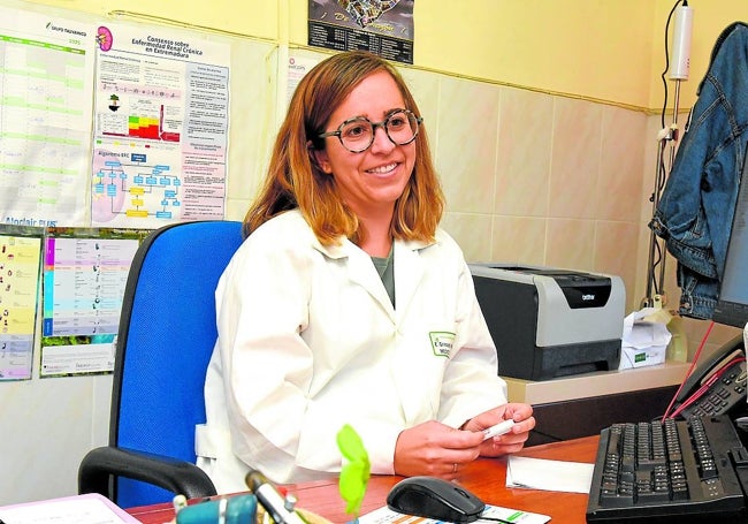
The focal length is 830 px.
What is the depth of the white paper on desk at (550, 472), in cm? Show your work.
Edge pixels: (506, 471), (592, 478)
Real span: about 12.5 cm
Apparent span = sqrt((592 - 506)^2 + (478 - 471)^2) = 86 px
Depth = focal length * real span / apparent span = 830 * 12.5 / 86 = 120.6 cm
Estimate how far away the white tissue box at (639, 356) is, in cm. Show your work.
Edge pixels: (620, 358), (665, 357)
Real span: about 13.4 cm
Apparent span = sqrt((665 - 620)^2 + (358 - 357)^2) = 45 px
Depth = focal length * real span / apparent span = 830 * 13.4 / 45 = 247.2 cm
